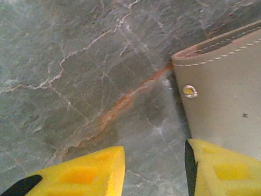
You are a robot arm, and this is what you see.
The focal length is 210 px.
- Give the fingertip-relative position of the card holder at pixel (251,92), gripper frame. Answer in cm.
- right 4.3cm, up 2.2cm and forward 1.3cm
